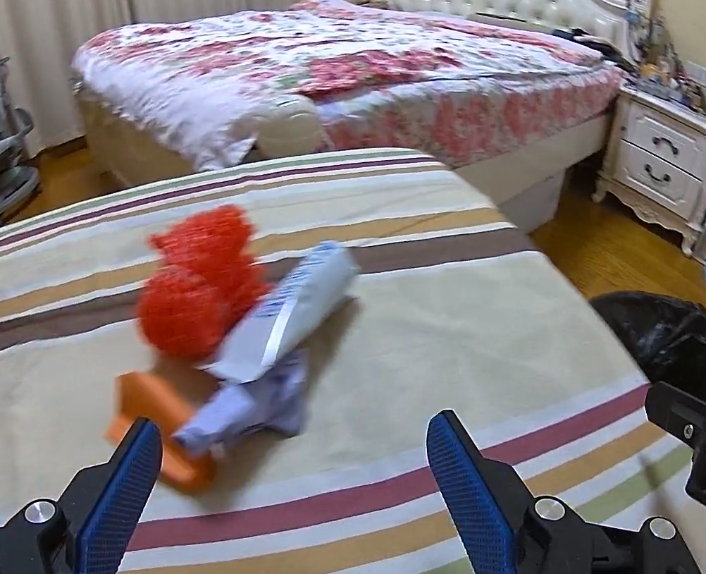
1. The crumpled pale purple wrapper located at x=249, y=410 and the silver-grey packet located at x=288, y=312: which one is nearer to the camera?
the crumpled pale purple wrapper
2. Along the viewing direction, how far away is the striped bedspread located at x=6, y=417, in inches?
~6.4 inches
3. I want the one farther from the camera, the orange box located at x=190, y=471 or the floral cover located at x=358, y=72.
the floral cover
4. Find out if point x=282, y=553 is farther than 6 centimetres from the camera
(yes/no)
yes
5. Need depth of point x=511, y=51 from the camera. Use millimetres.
~1146 millimetres
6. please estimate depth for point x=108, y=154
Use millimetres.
~1621 millimetres
